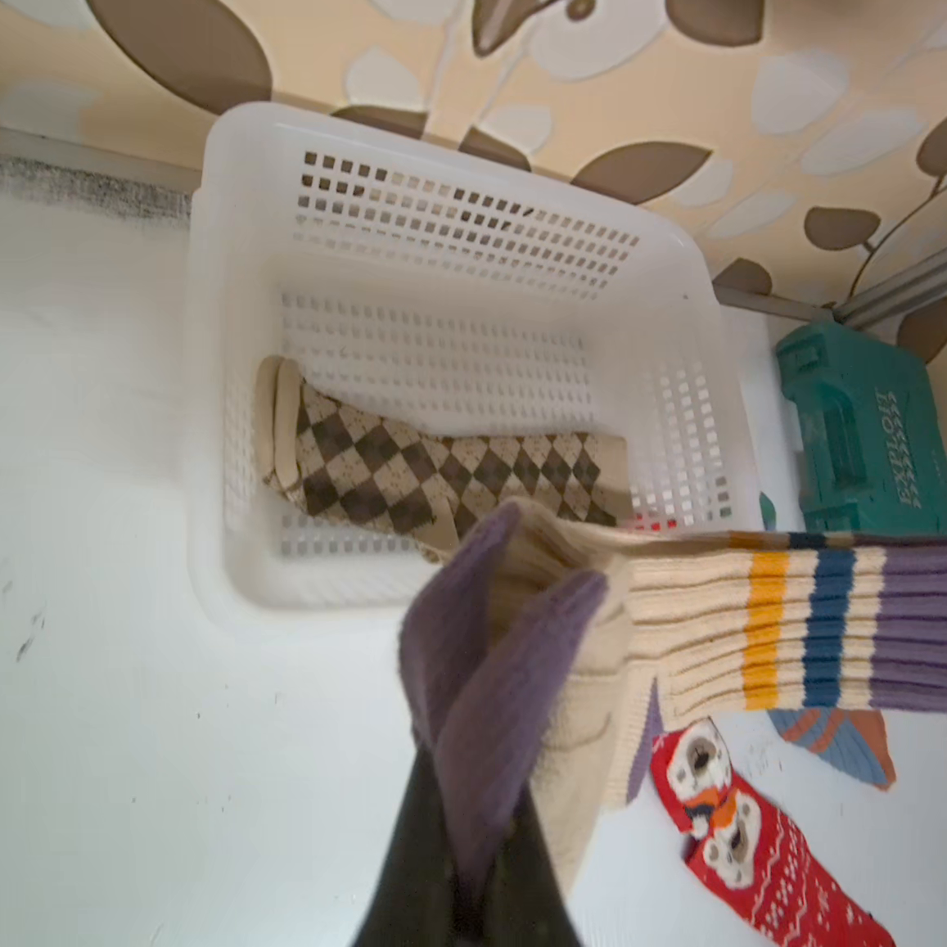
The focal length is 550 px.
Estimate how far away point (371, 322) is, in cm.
39.6
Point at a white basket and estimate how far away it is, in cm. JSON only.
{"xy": [473, 297], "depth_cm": 43.5}
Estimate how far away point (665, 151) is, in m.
0.43
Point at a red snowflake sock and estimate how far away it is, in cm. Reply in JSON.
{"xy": [751, 859], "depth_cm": 41.0}
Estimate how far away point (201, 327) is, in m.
0.25
